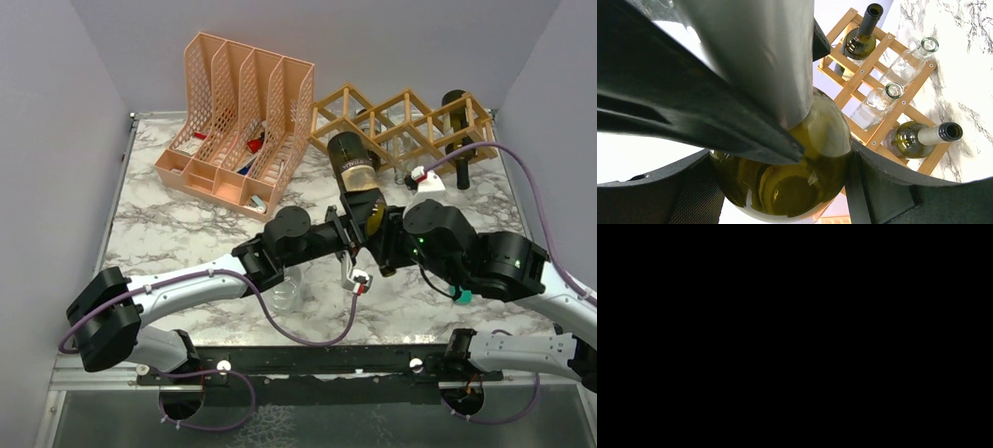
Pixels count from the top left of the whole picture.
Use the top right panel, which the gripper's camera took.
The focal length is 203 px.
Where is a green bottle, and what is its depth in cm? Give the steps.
Pixel: (907, 140)
Edge pixels: (922, 123), (922, 157)
Size in the image = 157 - 123 = 34 px
Actual size ≈ 6.4 cm
Distance = focal length * actual size / size in the image = 203 * 6.4 / 34 = 38.2 cm
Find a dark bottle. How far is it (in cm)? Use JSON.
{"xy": [860, 39], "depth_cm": 42.7}
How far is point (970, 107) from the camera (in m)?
0.346
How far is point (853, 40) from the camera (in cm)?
44.5
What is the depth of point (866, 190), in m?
0.096
